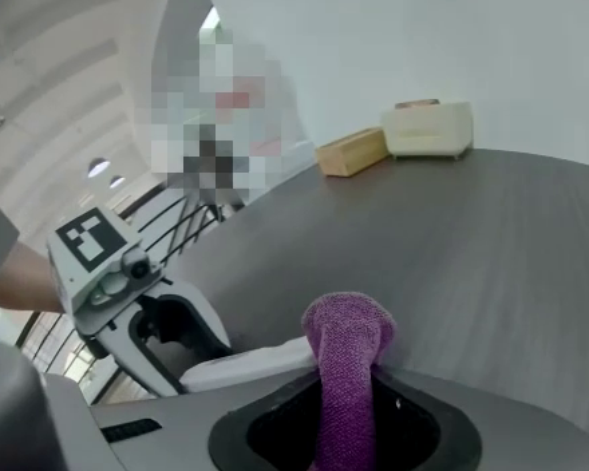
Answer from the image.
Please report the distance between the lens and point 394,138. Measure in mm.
Its depth is about 465mm.
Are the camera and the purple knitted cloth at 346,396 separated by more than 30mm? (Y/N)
Y
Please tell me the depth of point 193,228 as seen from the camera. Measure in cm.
About 267.6cm.
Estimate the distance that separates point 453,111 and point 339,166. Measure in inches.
approx 11.9in
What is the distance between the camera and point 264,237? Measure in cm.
It's 40.8cm away.
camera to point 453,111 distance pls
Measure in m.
The camera is 0.321m from point 453,111.
